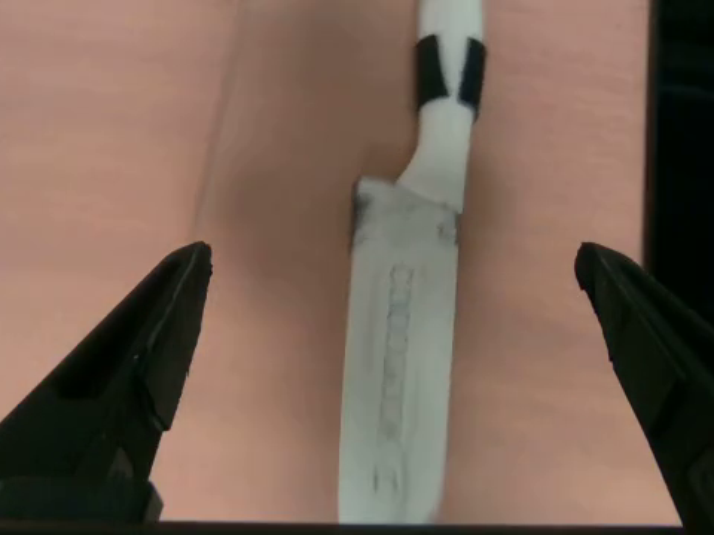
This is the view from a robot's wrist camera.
What's the distance from my viewpoint to point <689, 485>? Use cm. Just the number. 8.3
What is the range offset of point <54, 131> behind point <347, 425>? Use cm. Just the number. 3.1
Please compute the straight-line distance between point <347, 425> and point <513, 122>. Use cm. Just the number. 16.6
